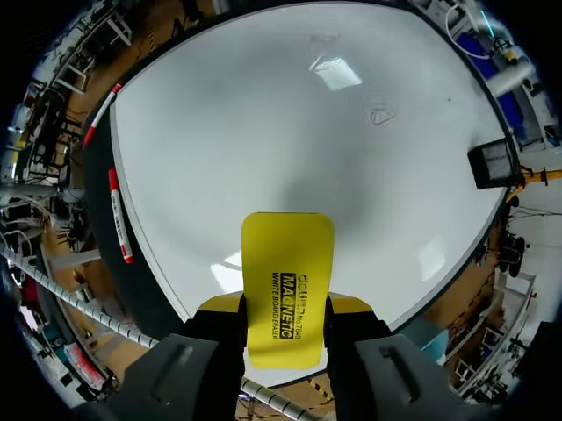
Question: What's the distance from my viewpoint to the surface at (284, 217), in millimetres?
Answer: 93 mm

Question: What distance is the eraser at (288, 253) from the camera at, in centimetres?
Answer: 9.1 cm

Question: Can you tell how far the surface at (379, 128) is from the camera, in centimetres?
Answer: 19.2 cm

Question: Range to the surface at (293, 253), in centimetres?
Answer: 9.1 cm

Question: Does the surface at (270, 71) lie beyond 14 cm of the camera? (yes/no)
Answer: yes

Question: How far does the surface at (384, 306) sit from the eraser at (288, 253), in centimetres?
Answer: 19.4 cm

